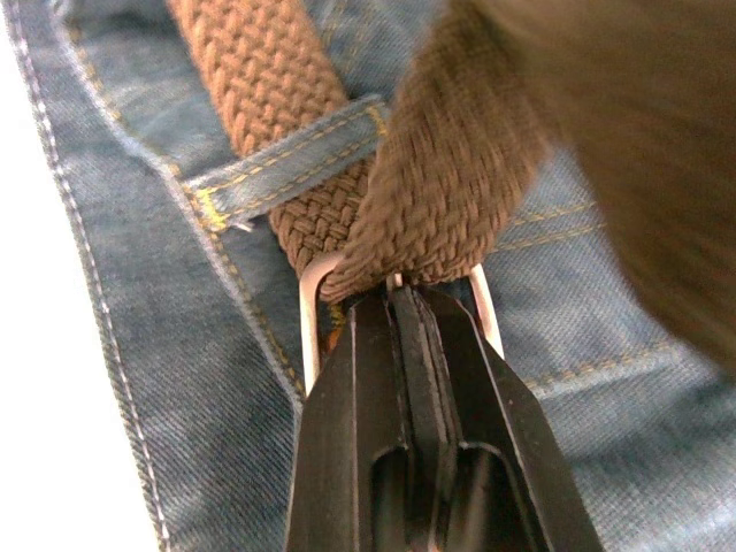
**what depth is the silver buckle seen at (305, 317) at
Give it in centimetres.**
About 9.6 centimetres.

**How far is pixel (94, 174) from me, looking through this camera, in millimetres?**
About 127 millimetres.

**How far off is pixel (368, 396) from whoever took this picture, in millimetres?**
About 62 millimetres.

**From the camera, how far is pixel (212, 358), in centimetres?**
About 10.6 centimetres.

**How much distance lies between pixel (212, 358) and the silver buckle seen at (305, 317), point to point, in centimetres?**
About 2.8 centimetres.

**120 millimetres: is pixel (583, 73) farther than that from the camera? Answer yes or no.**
No.

